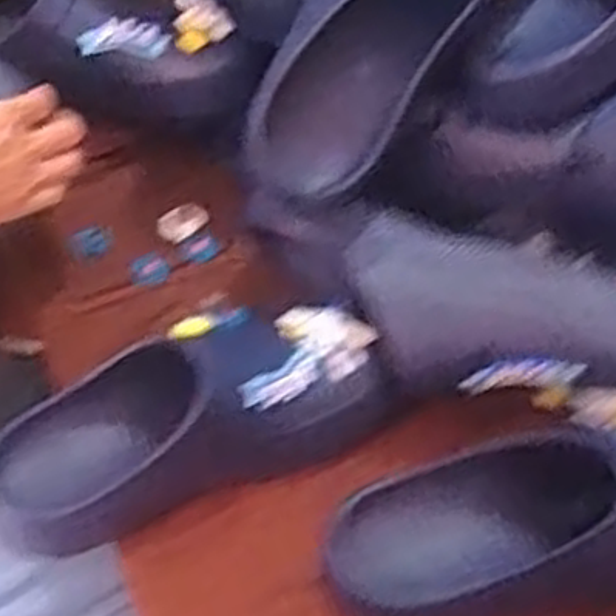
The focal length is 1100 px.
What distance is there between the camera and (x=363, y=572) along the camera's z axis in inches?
25.75

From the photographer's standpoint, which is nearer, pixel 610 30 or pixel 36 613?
pixel 610 30

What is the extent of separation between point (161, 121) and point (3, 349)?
0.771 ft

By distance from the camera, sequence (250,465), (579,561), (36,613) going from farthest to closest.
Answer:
1. (36,613)
2. (250,465)
3. (579,561)

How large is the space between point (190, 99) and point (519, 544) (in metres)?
0.426

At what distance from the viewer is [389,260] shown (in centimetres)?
71.3

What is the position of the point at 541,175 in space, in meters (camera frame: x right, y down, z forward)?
(0.154, -0.088, 0.730)

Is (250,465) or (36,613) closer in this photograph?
(250,465)

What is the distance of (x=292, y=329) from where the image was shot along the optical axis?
0.719 metres

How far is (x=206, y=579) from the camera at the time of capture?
2.207ft

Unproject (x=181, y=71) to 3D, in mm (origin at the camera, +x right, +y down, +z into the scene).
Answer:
(-98, -183, 837)

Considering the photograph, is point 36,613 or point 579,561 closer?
point 579,561

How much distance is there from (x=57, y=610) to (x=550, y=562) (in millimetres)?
401

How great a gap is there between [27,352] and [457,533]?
0.430m

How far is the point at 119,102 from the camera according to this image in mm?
851

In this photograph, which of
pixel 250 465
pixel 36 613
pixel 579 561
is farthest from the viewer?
pixel 36 613

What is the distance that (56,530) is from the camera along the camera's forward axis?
649 millimetres

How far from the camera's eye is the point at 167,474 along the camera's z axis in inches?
26.08

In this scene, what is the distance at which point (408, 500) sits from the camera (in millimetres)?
671

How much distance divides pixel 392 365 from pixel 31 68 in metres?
0.371

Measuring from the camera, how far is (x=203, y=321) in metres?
0.684

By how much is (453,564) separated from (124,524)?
0.195 m

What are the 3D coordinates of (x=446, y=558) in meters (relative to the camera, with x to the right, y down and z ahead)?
(0.078, 0.141, 0.643)
